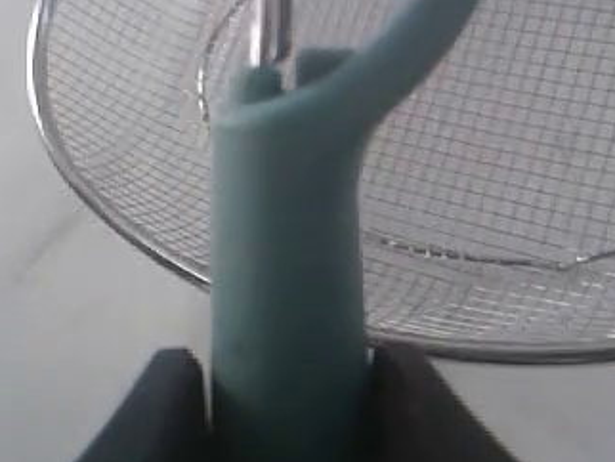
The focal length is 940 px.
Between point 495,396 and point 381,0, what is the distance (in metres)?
0.164

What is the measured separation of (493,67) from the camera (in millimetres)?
363

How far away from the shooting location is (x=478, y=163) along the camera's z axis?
354mm

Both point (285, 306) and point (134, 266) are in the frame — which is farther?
point (134, 266)

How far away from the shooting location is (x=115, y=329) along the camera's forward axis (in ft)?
1.253

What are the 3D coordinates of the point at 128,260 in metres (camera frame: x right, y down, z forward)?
(-0.074, 0.012, 0.389)

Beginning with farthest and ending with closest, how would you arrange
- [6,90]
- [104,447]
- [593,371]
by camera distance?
1. [6,90]
2. [593,371]
3. [104,447]

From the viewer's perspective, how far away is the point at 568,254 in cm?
33.4

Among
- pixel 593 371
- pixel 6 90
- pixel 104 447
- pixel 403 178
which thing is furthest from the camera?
pixel 6 90

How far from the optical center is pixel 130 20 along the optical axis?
41.7 cm

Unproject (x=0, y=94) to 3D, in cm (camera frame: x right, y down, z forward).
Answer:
(-14.4, -6.4, 43.6)

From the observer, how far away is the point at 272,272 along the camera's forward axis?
0.103m

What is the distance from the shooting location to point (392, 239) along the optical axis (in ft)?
1.166

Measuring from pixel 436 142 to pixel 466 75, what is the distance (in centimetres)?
2.9

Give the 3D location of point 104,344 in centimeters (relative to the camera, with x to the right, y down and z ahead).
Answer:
(-8.2, 4.6, 38.2)

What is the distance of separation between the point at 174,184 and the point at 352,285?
0.958 feet

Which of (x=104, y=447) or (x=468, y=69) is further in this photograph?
(x=468, y=69)

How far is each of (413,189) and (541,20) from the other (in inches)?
3.24

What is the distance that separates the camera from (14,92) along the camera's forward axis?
0.434 m

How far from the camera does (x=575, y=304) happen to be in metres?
0.326

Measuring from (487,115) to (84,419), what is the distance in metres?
0.197

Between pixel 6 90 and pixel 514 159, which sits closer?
pixel 514 159

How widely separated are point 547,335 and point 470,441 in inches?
8.21
